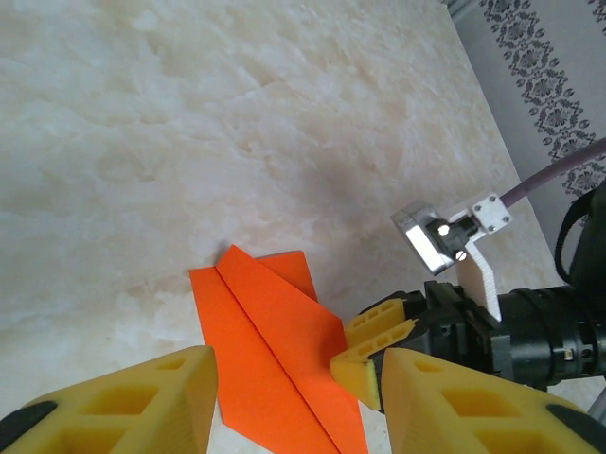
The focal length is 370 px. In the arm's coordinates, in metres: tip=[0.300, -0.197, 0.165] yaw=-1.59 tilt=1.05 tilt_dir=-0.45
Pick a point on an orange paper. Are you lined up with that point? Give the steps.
Orange paper: at (275, 340)
Going straight down, the gripper lands at: (136, 388)
Gap right in the picture: about 0.083 m
Gap up in the picture: about 0.035 m
Picture right, in the arm's axes = (cos(yaw), sin(yaw)) = (cos(-1.59), sin(-1.59)) = (-0.019, -1.000)
Picture up, in the arm's axes = (-sin(yaw), cos(yaw)) = (1.000, -0.019)
Move = gap right * picture right + gap up * picture up = 0.083 * (-0.019, -1.000) + 0.035 * (1.000, -0.019) = (0.033, -0.084) m
Goal = tip + move = (0.300, -0.197) + (0.033, -0.084) = (0.333, -0.281) m
Length of the move = sqrt(0.033^2 + (-0.084)^2) = 0.090 m
Lined up (within 0.02 m)? 0.090 >= 0.02, so no
